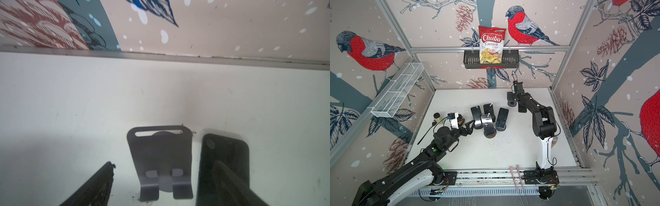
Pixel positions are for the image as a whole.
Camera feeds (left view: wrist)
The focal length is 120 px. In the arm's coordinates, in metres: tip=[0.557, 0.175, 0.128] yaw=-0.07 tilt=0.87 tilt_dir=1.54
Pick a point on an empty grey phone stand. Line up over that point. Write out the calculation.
Empty grey phone stand: pixel (160, 156)
Spot straight below the gripper: (164, 165)
Gap right in the picture ~ -0.003 m
Gap up in the picture ~ 0.007 m
Picture right, in the arm's axes = (cos(yaw), sin(yaw)) = (cos(-0.07), sin(-0.07)) = (0.998, -0.070)
Picture up, in the arm's axes = (-sin(yaw), cos(yaw)) = (0.070, 0.998)
Move = gap right * picture right + gap up * picture up = -0.003 * (0.998, -0.070) + 0.007 * (0.070, 0.998) = (-0.003, 0.007) m
Target = tip + move = (0.557, 0.175) + (-0.003, 0.007) = (0.554, 0.182) m
Length of the move = sqrt((-0.003)**2 + 0.007**2) = 0.008 m
Lined up before moving (within 0.02 m)? 0.008 < 0.02, so yes
